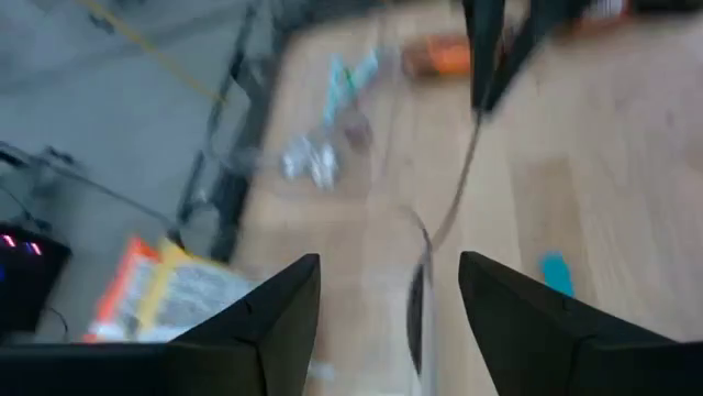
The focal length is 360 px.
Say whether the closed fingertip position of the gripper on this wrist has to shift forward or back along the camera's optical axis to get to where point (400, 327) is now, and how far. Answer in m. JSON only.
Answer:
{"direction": "forward", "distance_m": 0.189}

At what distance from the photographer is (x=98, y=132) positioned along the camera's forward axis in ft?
7.93

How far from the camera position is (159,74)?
2467mm

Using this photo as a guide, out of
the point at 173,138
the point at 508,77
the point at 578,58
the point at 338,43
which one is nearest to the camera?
the point at 508,77

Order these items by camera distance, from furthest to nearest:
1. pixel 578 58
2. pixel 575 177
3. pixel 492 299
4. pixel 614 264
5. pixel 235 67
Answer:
pixel 235 67, pixel 578 58, pixel 575 177, pixel 614 264, pixel 492 299

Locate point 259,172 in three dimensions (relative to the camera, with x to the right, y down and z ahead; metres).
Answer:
(-0.118, -0.037, 0.445)

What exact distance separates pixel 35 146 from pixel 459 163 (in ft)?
11.35

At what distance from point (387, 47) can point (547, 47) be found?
0.19 metres

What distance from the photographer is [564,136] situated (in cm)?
31.8

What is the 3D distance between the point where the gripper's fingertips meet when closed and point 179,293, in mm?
215

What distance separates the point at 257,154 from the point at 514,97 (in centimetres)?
30.8

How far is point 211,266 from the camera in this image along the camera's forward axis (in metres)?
0.28

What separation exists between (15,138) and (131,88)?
123.9 cm

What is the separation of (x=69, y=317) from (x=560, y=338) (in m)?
2.22

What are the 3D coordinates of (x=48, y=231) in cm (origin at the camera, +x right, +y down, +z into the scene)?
(-183.0, 18.0, 210.7)

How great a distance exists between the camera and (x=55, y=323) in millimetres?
1709

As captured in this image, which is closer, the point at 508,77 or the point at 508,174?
the point at 508,77

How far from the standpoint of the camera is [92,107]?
262.6cm

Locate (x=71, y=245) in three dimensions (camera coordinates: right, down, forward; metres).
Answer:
(-1.563, 0.245, 1.947)

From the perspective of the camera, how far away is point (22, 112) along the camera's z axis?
305.2cm

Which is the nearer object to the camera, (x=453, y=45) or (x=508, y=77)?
(x=508, y=77)

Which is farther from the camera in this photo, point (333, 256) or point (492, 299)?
point (333, 256)

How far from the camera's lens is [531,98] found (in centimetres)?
34.9

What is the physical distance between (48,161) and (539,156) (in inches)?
122.63

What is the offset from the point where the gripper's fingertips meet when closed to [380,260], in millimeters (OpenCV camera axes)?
(14, 36, 223)

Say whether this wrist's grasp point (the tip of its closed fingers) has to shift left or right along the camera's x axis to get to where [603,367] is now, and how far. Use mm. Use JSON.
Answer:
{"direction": "right", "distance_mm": 27}

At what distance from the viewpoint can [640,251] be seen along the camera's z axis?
0.26 metres
